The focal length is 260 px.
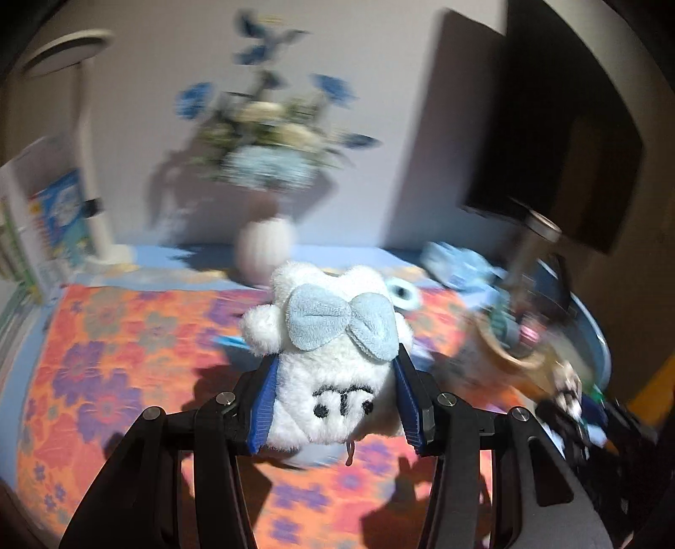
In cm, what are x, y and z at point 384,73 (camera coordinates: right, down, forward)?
(8.4, -35.2, 32.9)

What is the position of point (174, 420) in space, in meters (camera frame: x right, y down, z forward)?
(-0.053, 0.045, 0.064)

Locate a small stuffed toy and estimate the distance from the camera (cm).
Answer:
(333, 359), 10.6 cm

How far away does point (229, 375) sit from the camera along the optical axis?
276 mm

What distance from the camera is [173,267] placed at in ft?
1.35

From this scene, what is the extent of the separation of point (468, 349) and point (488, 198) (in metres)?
0.31

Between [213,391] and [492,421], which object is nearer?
[492,421]

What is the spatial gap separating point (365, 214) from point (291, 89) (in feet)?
0.93

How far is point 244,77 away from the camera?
11.70 inches

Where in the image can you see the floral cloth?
[105, 380]

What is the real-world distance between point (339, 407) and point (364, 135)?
402 mm

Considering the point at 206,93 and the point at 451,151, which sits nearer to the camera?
the point at 206,93

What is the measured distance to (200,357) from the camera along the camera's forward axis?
28.6cm

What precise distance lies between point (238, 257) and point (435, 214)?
418 millimetres

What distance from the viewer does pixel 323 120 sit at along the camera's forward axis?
1.226ft

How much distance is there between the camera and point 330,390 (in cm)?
10.3

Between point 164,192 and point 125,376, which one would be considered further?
point 164,192

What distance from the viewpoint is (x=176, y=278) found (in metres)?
0.39

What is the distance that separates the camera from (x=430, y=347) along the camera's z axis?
0.35 meters
